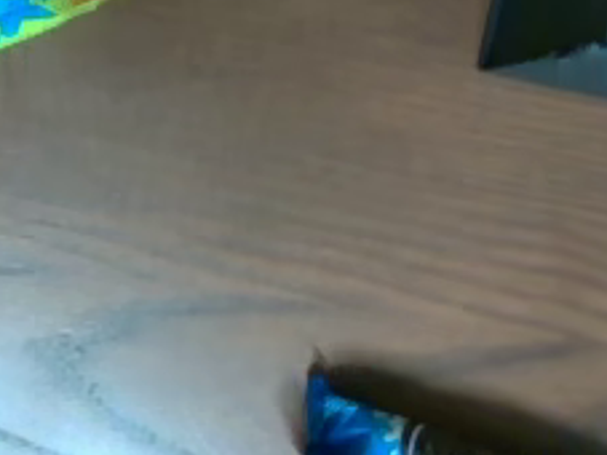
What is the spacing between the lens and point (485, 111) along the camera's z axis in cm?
35.3

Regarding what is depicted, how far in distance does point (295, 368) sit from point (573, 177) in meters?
0.131

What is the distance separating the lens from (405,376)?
1.164ft

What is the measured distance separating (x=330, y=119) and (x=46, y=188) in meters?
0.111

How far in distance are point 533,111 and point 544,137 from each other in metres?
0.011

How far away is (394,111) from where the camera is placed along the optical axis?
345 millimetres

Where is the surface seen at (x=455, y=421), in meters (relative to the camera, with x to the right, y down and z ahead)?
(0.057, 0.076, 0.361)

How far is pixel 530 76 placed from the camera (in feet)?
1.122

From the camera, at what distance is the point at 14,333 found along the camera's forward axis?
0.318m

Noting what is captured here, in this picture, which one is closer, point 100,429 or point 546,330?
point 100,429

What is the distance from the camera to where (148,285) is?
12.94 inches

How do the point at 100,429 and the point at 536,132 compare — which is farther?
the point at 536,132

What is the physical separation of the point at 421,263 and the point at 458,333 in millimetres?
31

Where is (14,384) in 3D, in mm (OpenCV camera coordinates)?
(-110, 60, 320)

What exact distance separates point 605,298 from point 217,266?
0.504 ft

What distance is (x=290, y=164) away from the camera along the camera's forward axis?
33.7cm

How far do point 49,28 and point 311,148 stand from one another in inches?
4.30

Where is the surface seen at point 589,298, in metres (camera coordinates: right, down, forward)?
(0.109, 0.027, 0.369)

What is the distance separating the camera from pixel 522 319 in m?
0.364

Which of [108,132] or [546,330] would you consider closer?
[108,132]

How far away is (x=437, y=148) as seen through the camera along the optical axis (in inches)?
13.79
